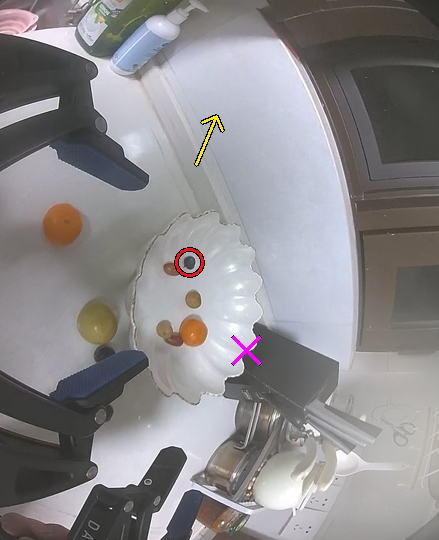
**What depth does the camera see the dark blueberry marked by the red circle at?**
34.8 centimeters

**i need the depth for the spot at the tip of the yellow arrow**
29.4 centimeters

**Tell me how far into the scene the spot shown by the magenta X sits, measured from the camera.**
39.9 centimeters

